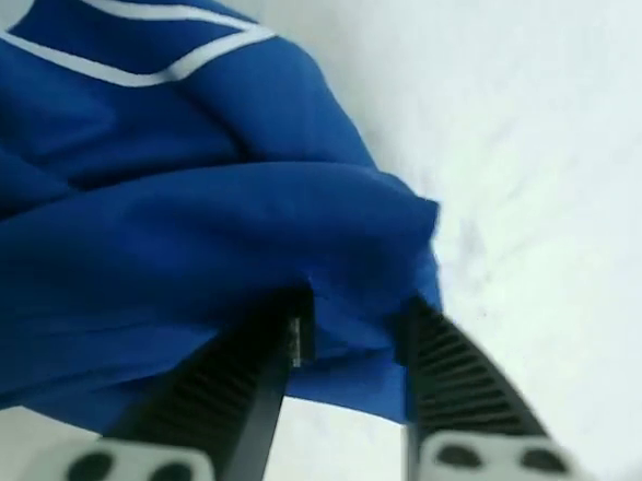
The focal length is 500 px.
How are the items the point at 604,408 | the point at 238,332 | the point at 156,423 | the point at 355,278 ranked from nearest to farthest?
the point at 156,423 → the point at 238,332 → the point at 355,278 → the point at 604,408

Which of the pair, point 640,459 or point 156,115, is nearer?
point 156,115

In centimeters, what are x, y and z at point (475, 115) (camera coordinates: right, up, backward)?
(4.1, 3.4, -13.3)

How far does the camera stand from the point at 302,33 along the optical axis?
4.96 inches

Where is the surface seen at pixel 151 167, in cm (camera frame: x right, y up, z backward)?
(-4.3, 1.8, -12.5)

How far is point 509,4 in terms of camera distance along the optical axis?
0.398ft

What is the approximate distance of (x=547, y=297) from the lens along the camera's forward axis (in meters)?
0.155

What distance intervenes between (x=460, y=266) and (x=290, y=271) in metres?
0.053

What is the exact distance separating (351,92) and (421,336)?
66mm

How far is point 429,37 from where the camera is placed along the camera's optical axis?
12.5cm

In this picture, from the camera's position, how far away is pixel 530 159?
13.7 cm

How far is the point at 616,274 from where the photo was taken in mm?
151

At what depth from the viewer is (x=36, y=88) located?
115mm

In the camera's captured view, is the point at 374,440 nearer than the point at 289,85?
No

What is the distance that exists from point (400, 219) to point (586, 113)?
0.057 metres

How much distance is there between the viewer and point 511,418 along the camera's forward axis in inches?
3.41

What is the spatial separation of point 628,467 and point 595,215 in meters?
0.105

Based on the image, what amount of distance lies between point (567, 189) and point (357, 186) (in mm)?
63

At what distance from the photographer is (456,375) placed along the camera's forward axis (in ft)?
0.324

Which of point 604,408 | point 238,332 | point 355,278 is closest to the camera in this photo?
point 238,332

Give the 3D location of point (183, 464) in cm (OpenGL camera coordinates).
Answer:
(-2.0, -3.3, -7.4)

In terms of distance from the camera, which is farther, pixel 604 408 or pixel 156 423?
pixel 604 408

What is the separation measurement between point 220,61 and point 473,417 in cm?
9.3
